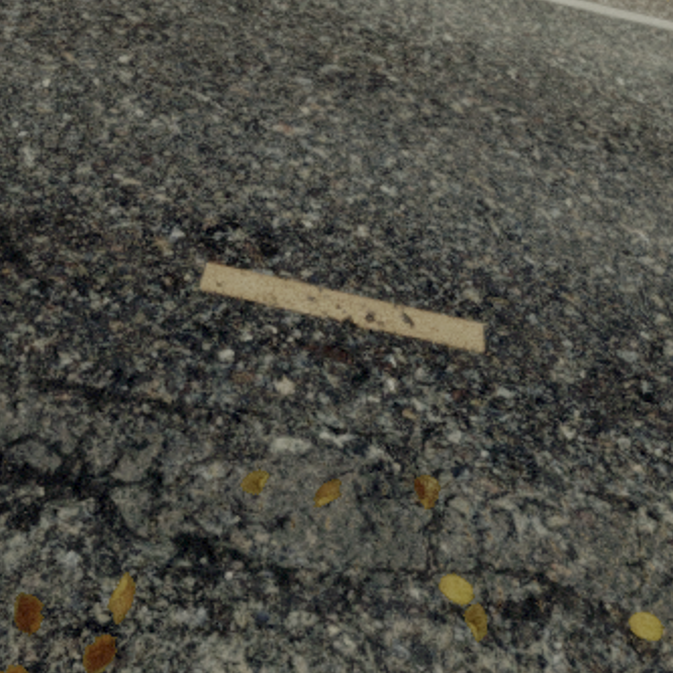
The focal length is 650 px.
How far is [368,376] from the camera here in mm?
3248

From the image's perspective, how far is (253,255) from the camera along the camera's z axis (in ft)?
11.2

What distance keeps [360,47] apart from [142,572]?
12.1 ft

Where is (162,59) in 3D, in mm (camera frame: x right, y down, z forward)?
(-1147, -1823, 3973)

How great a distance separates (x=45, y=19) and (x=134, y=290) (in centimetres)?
222

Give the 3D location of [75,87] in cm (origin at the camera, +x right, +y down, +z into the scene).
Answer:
(-161, -153, 367)

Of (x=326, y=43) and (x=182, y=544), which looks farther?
(x=326, y=43)

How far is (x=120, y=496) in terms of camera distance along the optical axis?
271cm

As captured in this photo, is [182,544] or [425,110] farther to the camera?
[425,110]

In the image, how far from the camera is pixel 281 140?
3.86m

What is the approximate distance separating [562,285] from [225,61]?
2.54m

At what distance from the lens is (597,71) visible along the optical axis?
16.5 feet

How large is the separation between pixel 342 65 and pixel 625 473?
302 cm

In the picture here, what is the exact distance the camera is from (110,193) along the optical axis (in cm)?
337

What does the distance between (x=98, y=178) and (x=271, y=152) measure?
1.04 metres

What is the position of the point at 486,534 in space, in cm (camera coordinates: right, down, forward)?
(63, 85, 305)

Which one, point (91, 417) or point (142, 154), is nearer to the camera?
point (91, 417)

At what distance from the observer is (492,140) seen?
431 cm

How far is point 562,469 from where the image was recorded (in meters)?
3.28

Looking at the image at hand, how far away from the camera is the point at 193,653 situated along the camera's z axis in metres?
2.55

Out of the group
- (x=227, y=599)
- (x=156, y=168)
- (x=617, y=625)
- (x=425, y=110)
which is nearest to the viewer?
(x=227, y=599)

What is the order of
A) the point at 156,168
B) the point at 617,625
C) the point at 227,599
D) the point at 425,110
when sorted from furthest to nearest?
1. the point at 425,110
2. the point at 156,168
3. the point at 617,625
4. the point at 227,599

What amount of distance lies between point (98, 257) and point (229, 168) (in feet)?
3.16
